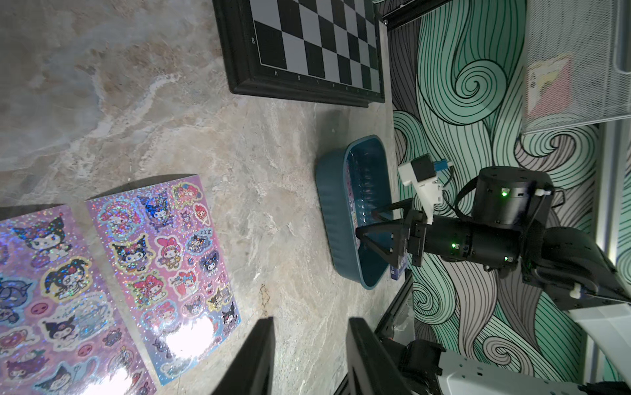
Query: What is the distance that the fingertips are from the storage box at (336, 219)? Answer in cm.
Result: about 26.9 centimetres
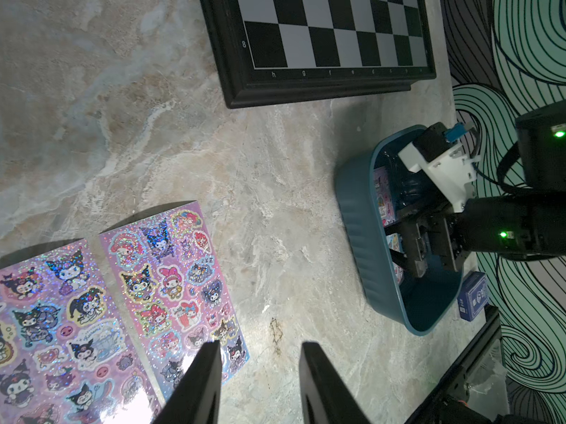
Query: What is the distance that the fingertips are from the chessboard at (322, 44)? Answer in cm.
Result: about 29.6 centimetres
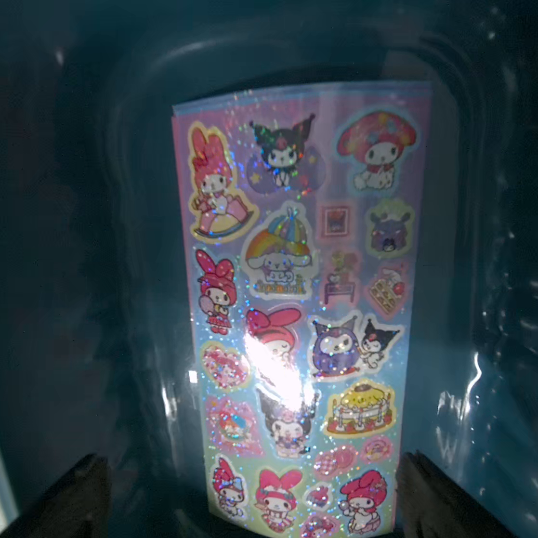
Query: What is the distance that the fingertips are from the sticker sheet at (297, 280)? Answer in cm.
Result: about 5.9 centimetres
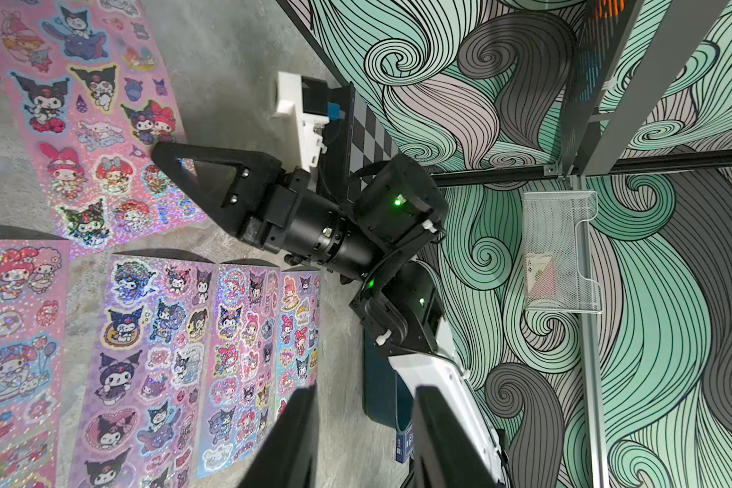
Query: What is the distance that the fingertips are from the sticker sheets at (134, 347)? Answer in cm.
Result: about 21.5 centimetres
